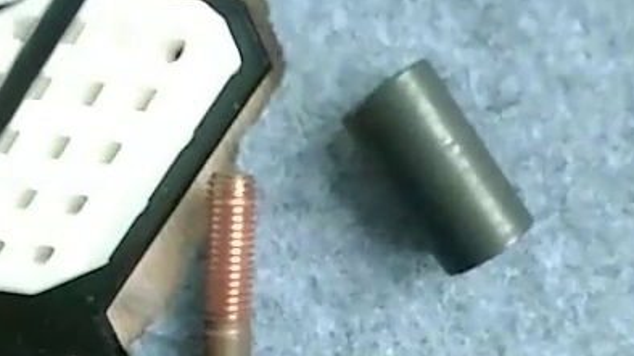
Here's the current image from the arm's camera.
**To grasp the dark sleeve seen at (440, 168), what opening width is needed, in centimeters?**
1.6 cm.

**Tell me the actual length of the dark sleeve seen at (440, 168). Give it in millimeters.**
34 mm.

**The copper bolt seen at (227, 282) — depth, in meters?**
0.135 m.

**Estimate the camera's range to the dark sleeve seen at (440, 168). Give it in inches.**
4.7 in.

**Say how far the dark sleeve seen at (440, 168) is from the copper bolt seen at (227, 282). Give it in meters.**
0.044 m.

